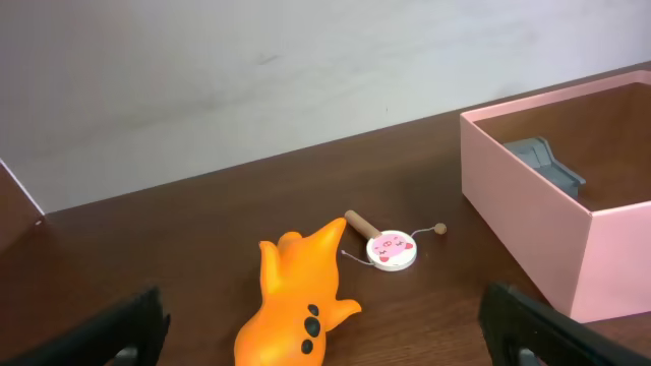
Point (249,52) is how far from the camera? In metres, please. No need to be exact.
0.54 metres
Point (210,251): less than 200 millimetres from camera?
No
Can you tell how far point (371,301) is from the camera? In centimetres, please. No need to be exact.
29 centimetres
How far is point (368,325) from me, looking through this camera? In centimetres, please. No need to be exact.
27 centimetres
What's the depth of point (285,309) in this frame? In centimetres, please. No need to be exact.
23 centimetres
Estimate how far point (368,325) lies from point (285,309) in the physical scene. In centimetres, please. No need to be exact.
8 centimetres
